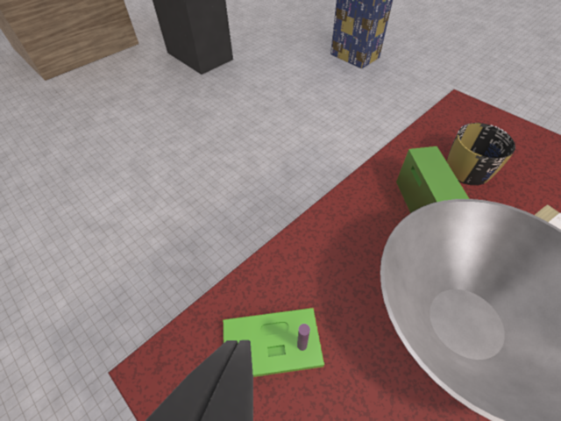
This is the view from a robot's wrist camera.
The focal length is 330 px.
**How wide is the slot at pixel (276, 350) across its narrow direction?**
1 centimeter

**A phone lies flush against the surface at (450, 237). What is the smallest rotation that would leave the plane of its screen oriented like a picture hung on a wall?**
41°

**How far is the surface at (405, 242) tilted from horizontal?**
51°

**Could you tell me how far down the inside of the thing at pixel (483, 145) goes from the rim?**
6 centimeters

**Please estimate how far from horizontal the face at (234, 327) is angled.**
0°

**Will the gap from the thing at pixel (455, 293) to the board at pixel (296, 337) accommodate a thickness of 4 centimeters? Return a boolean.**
true

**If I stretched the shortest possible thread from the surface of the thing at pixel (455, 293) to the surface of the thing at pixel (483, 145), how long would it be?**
10 centimeters

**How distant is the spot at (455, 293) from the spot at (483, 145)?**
25 centimeters

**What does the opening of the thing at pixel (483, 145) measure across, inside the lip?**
7 centimeters

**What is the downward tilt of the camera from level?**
53°

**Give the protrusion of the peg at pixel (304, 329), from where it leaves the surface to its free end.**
5 centimeters

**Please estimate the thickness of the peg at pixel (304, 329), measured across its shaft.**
1 centimeter

